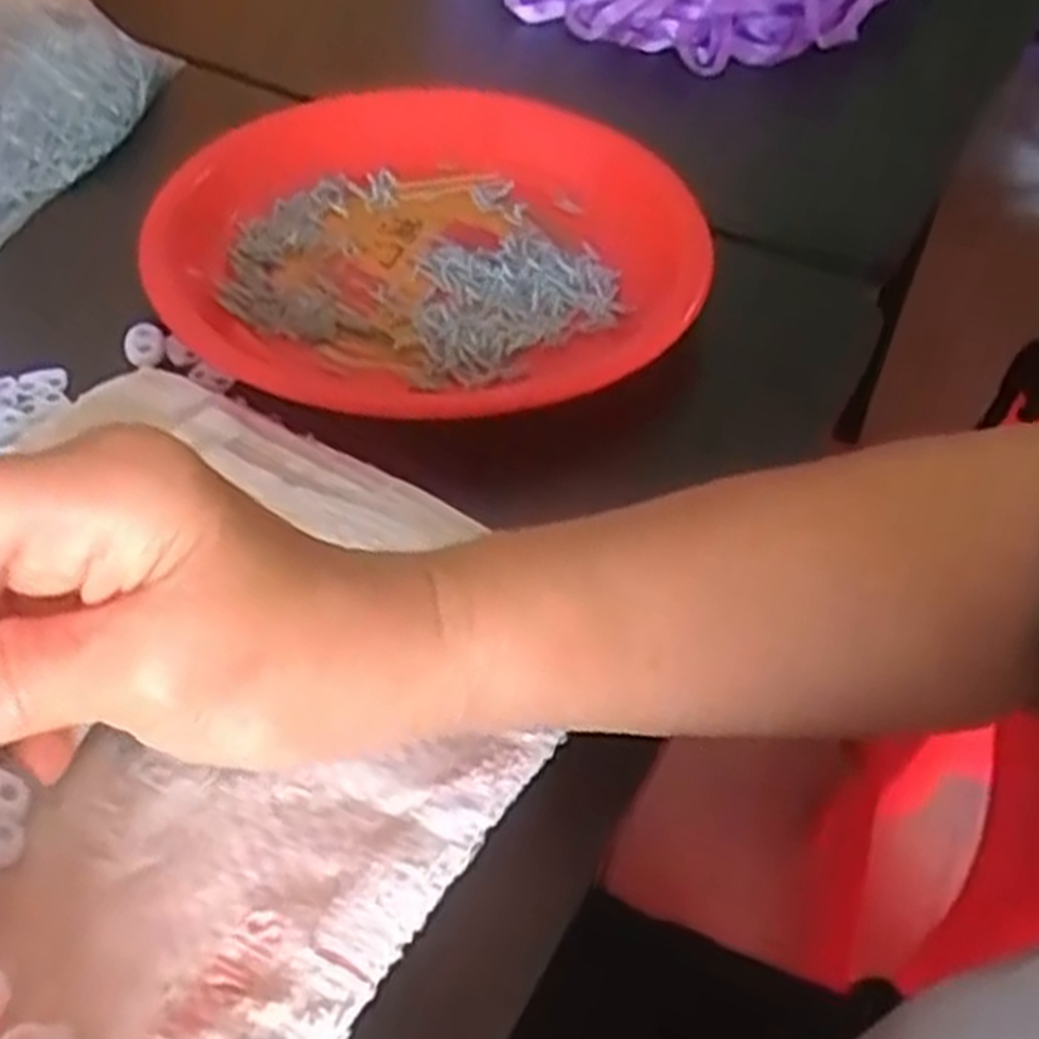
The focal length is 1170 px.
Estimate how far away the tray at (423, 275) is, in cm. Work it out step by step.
Edges: (137, 254), (713, 254)
Real size ≈ 24.4 cm
Size in pixels = 713 − 137 = 576 px
Depth = focal length × real size / size in pixels = 1170 × 24.4 / 576 = 49.6 cm
